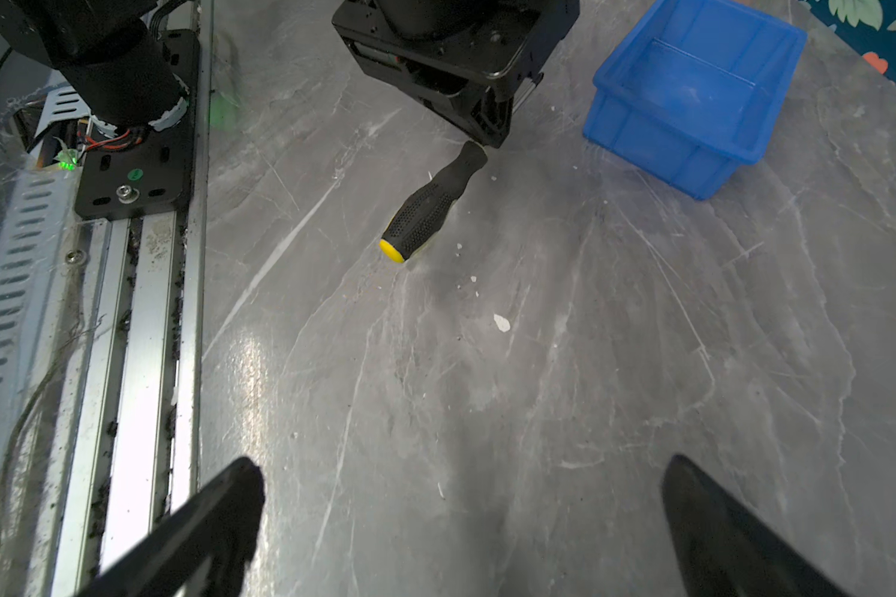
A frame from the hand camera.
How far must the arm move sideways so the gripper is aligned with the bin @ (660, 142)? Right: 17.0 centimeters
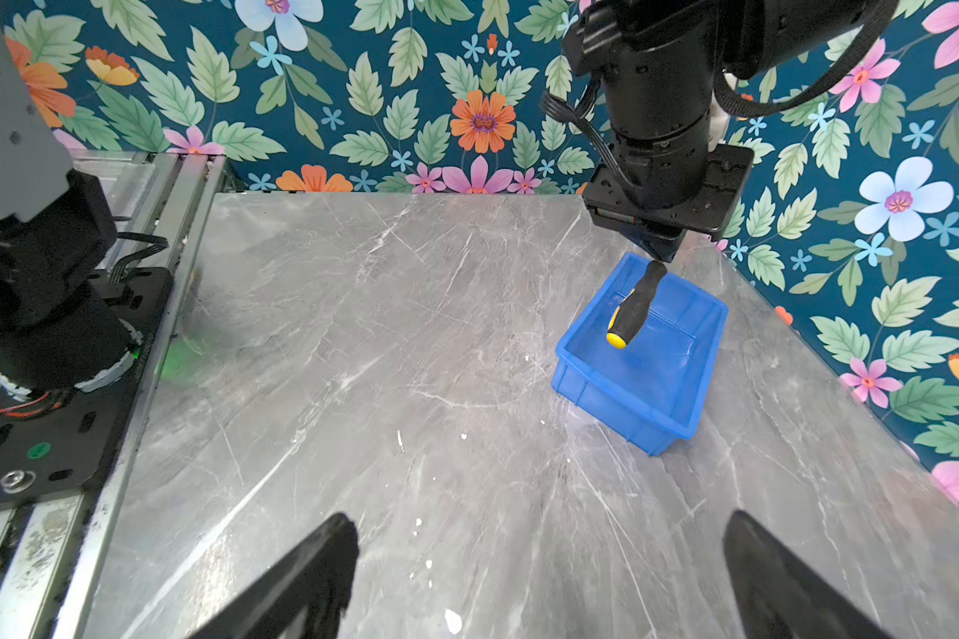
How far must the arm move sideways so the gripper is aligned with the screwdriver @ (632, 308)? Right: 8.8 centimeters
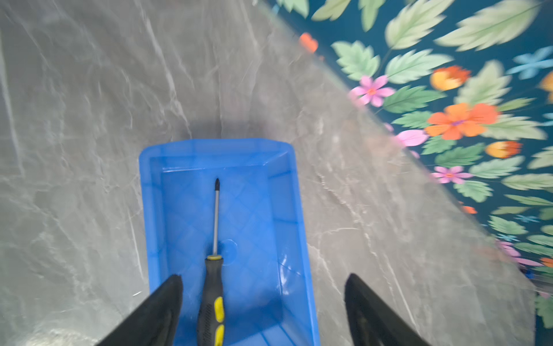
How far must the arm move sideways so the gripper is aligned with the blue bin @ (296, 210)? Right: 2.9 centimeters
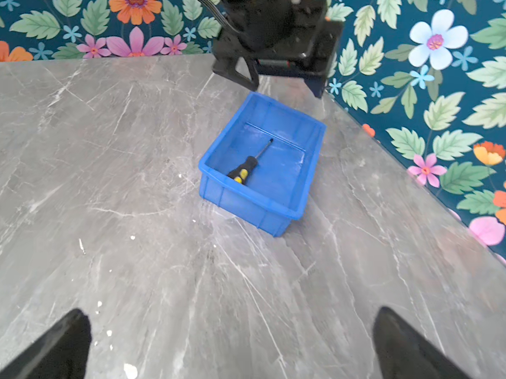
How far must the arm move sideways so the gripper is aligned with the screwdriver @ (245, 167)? Right: 3.6 centimeters
